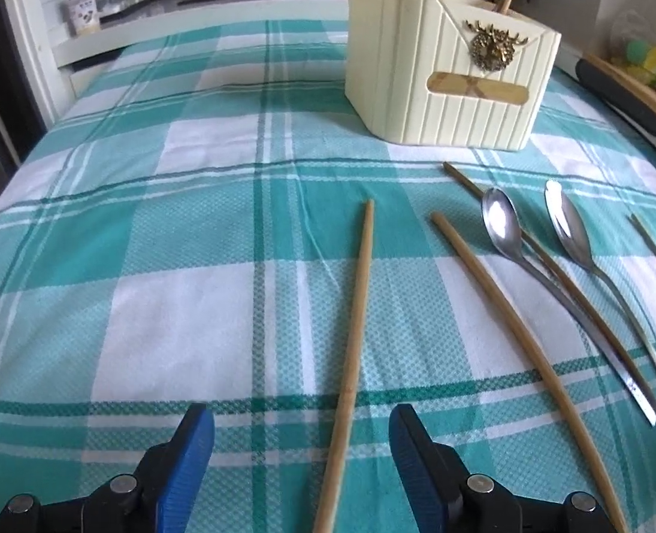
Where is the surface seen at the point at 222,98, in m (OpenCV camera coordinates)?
(-0.103, -0.175, 0.341)

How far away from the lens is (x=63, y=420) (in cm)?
12.8

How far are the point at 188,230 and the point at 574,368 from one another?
23.3 cm

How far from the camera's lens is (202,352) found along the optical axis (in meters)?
0.16

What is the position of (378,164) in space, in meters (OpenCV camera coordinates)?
(0.037, -0.075, 0.265)

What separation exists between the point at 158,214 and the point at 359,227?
12.7 cm

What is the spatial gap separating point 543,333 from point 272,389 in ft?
0.47

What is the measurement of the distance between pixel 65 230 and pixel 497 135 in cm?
35.3

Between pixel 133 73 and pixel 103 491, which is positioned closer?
pixel 103 491

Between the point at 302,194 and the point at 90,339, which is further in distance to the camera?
the point at 302,194

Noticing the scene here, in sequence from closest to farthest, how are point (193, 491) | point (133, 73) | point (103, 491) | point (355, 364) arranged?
point (103, 491), point (193, 491), point (355, 364), point (133, 73)

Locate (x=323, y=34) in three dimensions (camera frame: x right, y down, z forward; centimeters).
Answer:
(0.0, -39.4, 53.7)

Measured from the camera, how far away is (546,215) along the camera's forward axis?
24.6cm

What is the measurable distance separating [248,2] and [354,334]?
0.66 metres

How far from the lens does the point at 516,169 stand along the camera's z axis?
0.29m

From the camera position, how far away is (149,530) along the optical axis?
0.06 meters

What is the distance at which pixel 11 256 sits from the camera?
19.5cm

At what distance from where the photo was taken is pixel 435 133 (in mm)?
283

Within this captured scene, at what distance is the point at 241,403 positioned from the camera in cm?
14.4

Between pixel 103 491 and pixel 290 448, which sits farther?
pixel 290 448

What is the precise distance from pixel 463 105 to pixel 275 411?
261mm

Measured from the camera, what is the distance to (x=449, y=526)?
6.2cm

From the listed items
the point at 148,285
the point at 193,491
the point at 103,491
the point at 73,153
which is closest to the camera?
the point at 103,491
